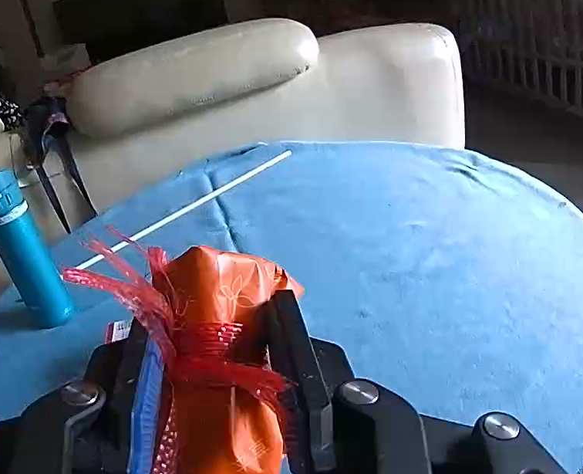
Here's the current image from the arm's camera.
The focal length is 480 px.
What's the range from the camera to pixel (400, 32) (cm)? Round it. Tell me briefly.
The estimated depth of pixel (400, 32) from the camera is 96 cm.

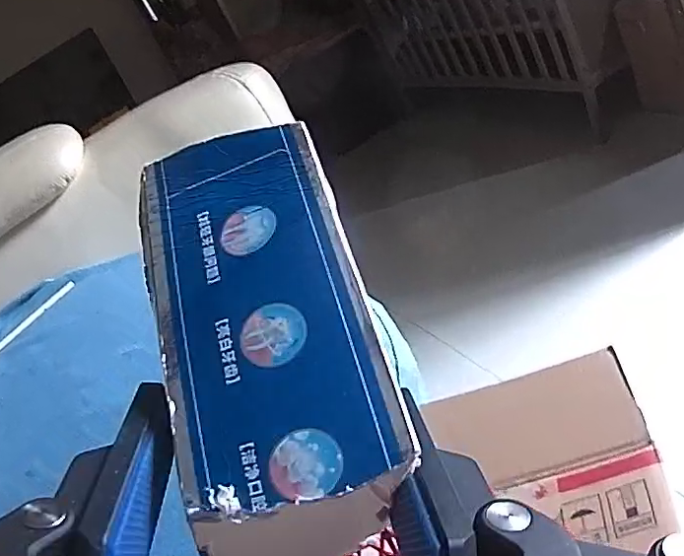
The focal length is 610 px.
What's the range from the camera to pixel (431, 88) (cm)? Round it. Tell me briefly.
The estimated depth of pixel (431, 88) from the camera is 269 cm.

